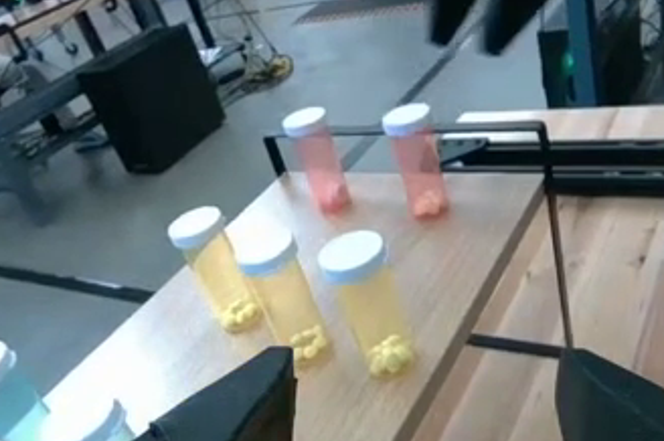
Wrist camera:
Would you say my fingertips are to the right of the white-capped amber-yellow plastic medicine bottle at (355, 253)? yes
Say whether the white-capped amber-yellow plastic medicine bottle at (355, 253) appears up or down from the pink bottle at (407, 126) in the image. down
